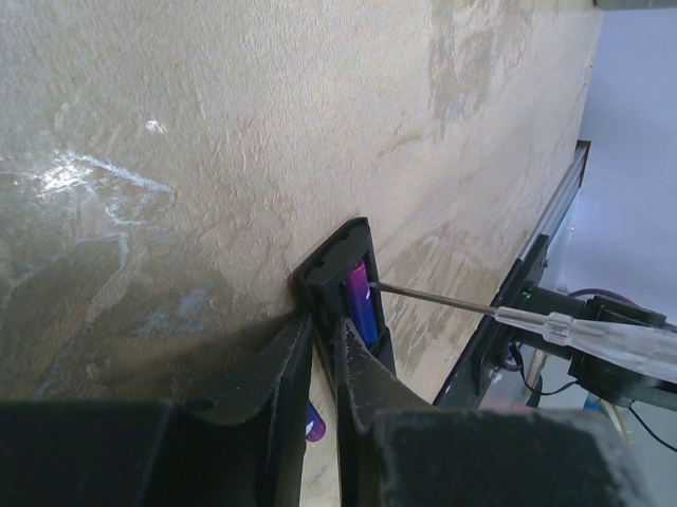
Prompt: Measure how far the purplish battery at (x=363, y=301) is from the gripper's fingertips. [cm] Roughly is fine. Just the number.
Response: 2

